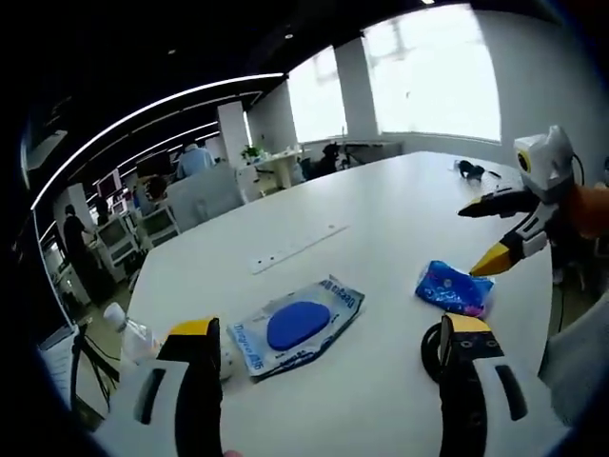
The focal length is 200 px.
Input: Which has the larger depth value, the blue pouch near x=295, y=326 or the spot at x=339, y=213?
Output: The spot at x=339, y=213 is farther.
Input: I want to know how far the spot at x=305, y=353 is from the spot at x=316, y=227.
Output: ~41.0 cm
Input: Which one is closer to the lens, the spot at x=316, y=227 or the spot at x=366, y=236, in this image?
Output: That's the spot at x=366, y=236.
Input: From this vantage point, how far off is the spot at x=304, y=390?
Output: 20.6 cm, roughly.
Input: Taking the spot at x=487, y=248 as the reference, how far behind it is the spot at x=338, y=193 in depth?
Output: by 49.1 cm
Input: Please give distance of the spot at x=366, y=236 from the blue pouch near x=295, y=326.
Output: My estimate is 30.6 cm.
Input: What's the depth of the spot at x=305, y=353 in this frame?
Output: Depth: 25.0 cm.
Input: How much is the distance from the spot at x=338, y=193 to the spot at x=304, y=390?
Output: 76.3 cm or so.
